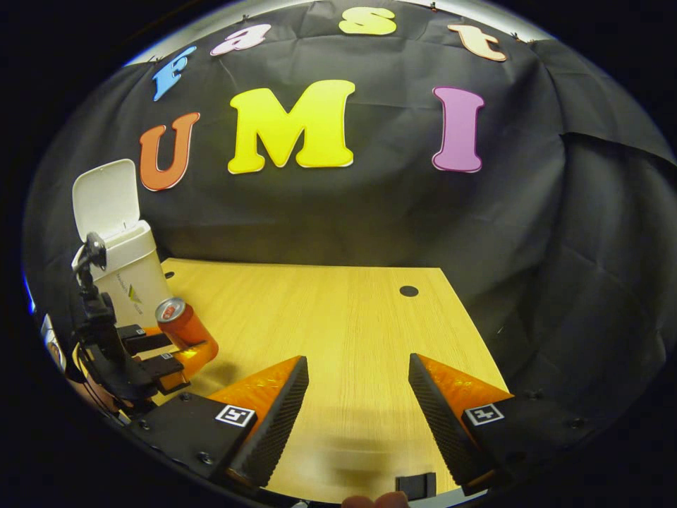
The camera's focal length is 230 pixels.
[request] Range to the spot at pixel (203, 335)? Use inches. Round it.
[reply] 11 in
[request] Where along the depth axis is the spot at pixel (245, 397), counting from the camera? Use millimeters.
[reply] 84 mm
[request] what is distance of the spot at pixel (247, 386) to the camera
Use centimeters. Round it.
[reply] 10 cm
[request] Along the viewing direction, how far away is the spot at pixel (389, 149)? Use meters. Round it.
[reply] 0.52 m
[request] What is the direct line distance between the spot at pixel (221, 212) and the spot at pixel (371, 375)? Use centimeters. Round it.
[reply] 66 cm
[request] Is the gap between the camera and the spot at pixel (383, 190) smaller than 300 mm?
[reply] no
